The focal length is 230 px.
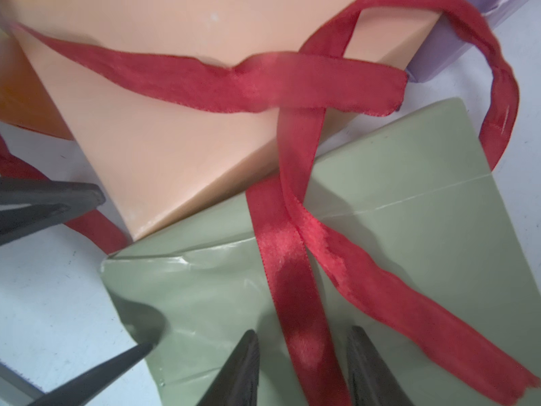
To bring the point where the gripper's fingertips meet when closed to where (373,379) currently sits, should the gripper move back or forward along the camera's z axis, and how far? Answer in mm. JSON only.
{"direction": "back", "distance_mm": 31}

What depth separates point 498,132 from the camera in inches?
5.53

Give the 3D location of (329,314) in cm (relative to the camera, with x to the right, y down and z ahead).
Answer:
(2.6, 4.5, 9.5)

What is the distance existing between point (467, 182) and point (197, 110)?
12.1 centimetres

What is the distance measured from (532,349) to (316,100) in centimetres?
13.1

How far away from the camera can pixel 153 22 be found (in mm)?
108

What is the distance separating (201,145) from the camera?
0.10m

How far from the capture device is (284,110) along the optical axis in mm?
101

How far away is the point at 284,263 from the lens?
98mm

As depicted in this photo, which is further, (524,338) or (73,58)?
(73,58)

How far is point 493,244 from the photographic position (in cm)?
8.8

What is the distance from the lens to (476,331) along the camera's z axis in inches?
3.36

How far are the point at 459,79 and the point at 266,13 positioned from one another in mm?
148

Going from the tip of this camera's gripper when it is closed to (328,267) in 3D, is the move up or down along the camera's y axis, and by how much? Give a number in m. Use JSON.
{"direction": "up", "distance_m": 0.028}

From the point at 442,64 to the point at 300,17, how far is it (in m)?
0.10

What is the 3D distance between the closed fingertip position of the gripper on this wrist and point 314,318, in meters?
0.01

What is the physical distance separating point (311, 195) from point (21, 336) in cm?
24.5

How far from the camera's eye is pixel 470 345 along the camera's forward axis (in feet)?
0.28

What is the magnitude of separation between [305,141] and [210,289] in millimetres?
77

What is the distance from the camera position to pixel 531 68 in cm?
15.3

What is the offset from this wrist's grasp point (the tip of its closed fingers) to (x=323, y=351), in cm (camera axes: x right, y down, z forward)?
(1.1, 0.5, 0.1)

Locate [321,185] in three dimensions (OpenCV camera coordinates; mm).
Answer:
(23, -7, 99)

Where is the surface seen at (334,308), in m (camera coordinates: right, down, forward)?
(0.028, 0.043, 0.095)
